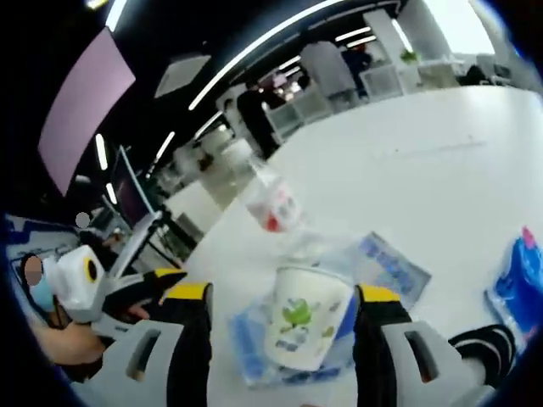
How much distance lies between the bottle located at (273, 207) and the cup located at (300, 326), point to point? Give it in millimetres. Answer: 127 millimetres
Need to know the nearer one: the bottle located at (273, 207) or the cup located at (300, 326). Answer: the cup
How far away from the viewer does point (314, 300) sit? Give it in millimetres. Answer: 119 millimetres
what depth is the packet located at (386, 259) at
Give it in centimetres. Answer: 16.0 centimetres
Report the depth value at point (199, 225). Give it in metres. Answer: 1.759 metres
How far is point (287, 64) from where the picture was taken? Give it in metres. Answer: 3.791 metres
